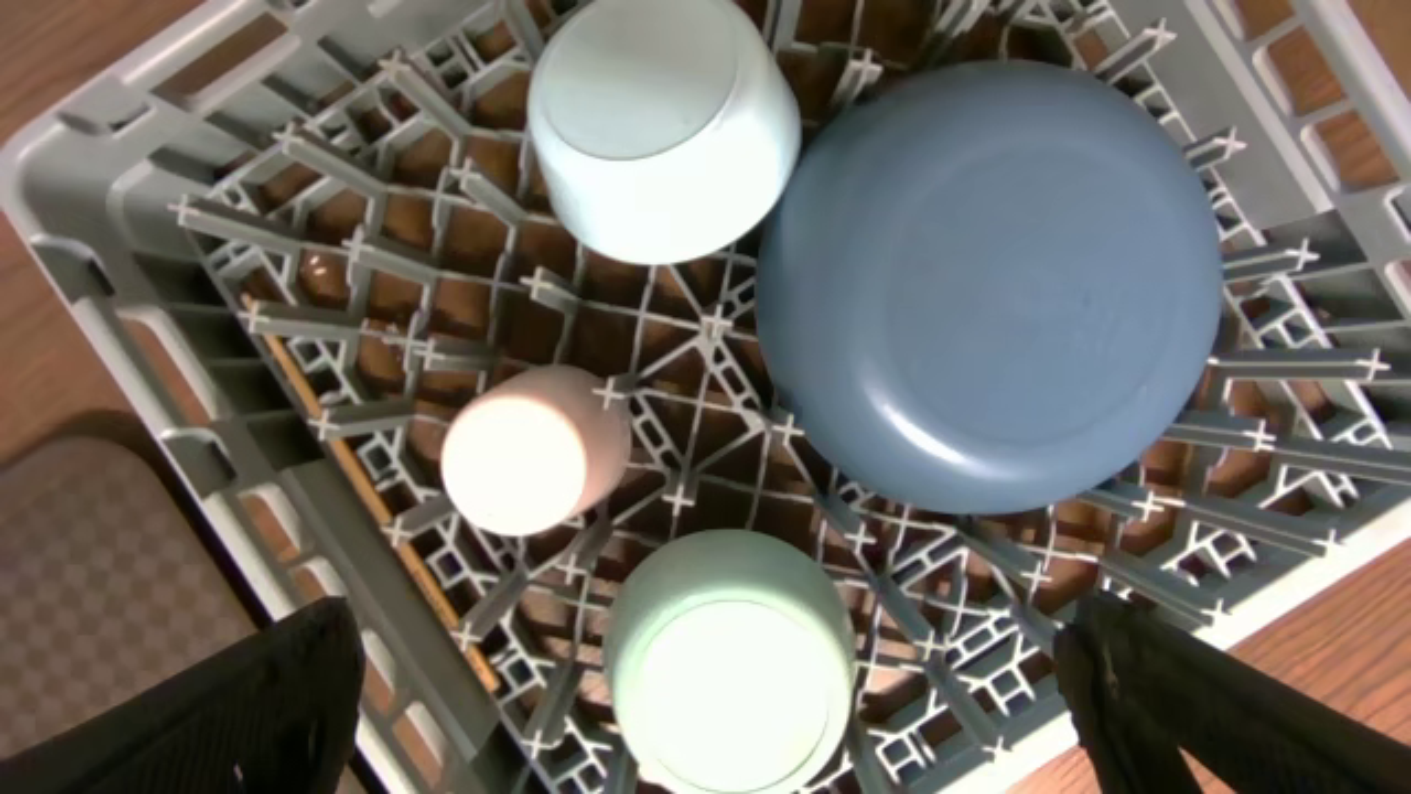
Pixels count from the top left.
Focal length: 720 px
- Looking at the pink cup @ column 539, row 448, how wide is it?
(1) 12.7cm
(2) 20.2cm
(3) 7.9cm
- 3
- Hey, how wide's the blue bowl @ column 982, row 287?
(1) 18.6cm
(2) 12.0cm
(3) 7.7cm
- 1
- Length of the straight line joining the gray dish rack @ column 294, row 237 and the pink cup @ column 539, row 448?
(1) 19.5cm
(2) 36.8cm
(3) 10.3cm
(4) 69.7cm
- 1
